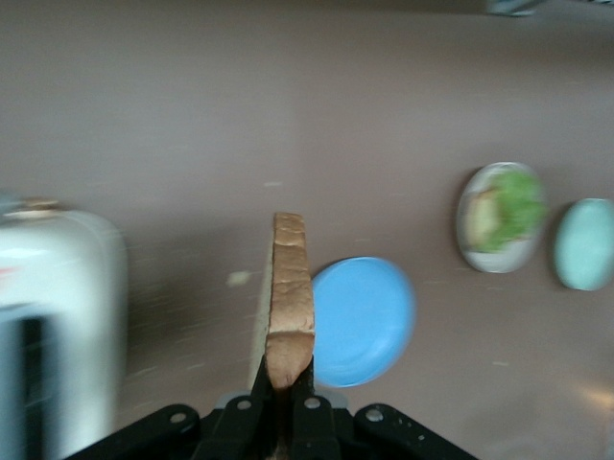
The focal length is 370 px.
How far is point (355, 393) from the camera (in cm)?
59.4
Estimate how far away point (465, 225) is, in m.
0.63
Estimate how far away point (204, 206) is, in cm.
45.5
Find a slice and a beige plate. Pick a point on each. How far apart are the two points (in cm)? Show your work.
Slice: at (291, 298), depth ≈ 16.3 cm
Beige plate: at (472, 245), depth ≈ 63.6 cm
Difference across the image ≈ 28.7 cm
Depth difference = 63.6 - 16.3 = 47.3 cm
Total distance = sqrt(difference across the image^2 + depth difference^2) = sqrt(28.7^2 + 47.3^2) = 55.3 cm
